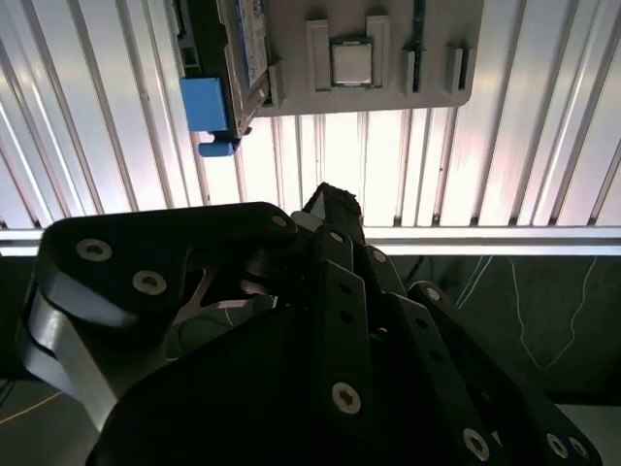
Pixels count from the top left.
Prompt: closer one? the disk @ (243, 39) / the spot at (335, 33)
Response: disk @ (243, 39)

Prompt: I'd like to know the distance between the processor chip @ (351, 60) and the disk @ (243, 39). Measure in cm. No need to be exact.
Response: 12

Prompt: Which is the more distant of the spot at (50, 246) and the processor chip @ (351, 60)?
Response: processor chip @ (351, 60)

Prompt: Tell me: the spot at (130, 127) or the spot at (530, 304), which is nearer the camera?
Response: spot at (130, 127)

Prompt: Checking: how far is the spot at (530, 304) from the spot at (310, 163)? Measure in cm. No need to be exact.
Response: 151

